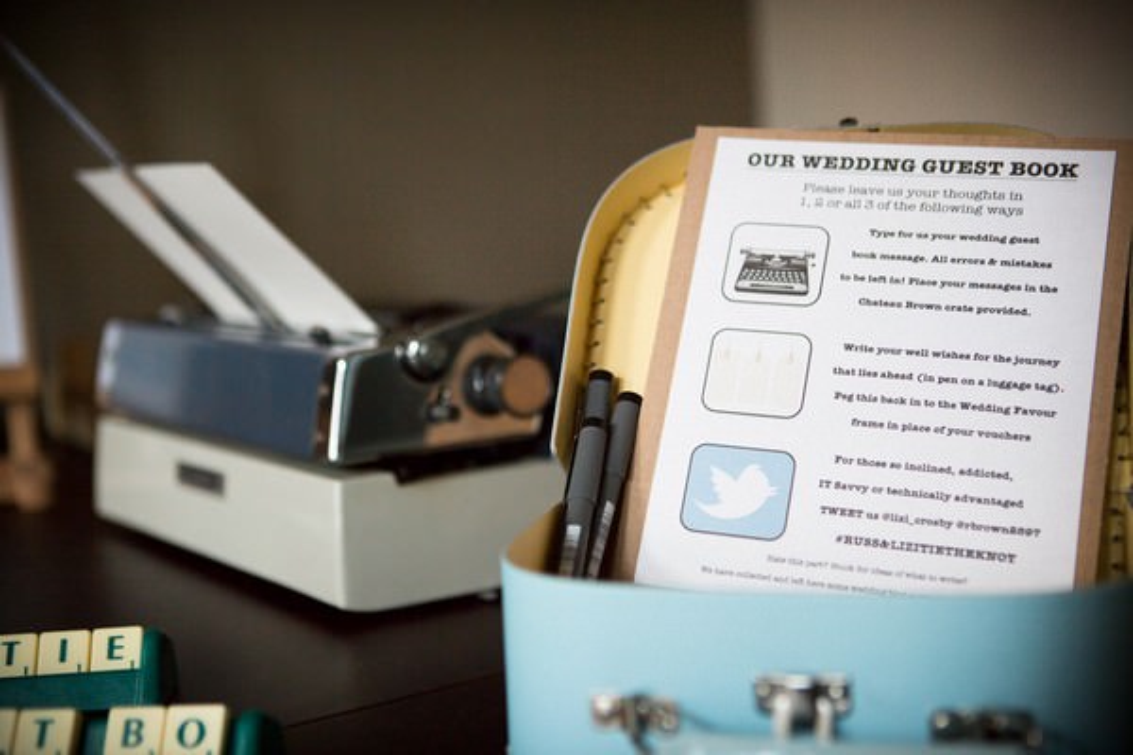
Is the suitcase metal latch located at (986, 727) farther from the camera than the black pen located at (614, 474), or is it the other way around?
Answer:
The black pen.
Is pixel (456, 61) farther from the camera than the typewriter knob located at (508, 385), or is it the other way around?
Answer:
Pixel (456, 61).
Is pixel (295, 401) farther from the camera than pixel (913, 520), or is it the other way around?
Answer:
Pixel (295, 401).
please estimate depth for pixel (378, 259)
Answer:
1.557 metres.
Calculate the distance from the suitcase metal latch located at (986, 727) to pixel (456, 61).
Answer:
0.831 metres.
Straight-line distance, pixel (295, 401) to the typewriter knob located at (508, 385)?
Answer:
0.131 metres.
